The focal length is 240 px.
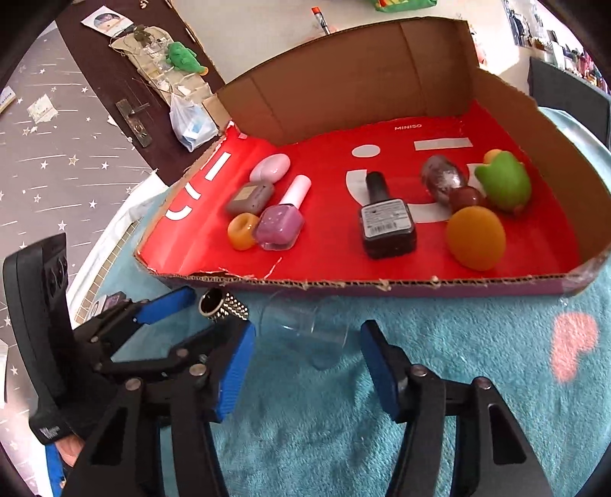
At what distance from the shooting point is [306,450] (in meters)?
0.097

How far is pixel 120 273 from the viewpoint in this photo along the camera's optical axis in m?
0.363

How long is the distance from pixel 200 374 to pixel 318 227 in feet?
0.472

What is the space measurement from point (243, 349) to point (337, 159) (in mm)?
222

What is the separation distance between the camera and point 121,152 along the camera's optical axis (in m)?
0.558

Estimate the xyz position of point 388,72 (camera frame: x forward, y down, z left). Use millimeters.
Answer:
(198, -233, -99)

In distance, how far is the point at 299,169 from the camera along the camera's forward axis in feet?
0.848

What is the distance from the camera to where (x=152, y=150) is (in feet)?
2.401

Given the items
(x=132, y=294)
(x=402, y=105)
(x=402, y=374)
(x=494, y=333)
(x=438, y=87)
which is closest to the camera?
(x=402, y=374)

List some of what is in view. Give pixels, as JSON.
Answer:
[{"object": "clear plastic cup", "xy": [306, 329]}]

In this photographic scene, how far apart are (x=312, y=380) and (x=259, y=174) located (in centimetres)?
22.1

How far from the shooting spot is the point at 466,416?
0.050 metres

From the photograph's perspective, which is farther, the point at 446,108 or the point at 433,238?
the point at 446,108

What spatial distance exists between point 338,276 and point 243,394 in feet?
0.330

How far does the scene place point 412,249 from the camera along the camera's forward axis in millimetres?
137

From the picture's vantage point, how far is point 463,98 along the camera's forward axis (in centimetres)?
18.4

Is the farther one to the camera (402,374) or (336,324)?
(336,324)

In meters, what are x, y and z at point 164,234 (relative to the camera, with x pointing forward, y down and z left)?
(0.224, -0.035, 0.158)
